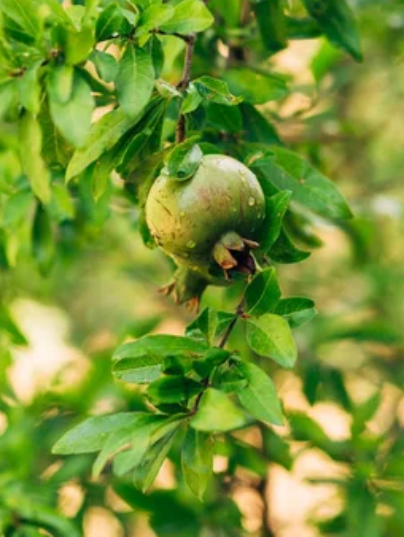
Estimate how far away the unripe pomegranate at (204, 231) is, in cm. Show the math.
Endpoints: (199, 162), (198, 305)
Real span ≈ 6.2 cm
Apparent span = √((199 - 198)² + (305 - 162)²) = 143 px
Focal length ≈ 2670 px
Distance = focal length × real span / apparent span = 2670 × 6.2 / 143 = 115.8 cm
